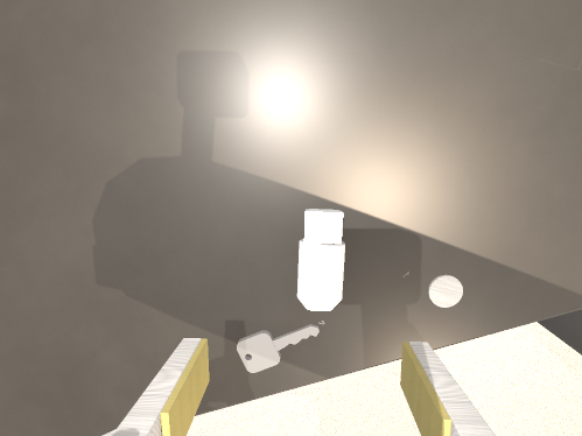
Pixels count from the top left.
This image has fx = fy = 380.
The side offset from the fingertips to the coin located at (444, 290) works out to 8cm right.
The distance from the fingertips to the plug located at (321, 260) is 6cm.
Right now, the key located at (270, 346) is 7cm from the gripper tips.
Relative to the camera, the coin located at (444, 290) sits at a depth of 21cm.
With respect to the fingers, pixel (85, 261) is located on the left.
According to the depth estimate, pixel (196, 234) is 21cm from the camera.
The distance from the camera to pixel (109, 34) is 19cm.
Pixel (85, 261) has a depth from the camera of 21cm.
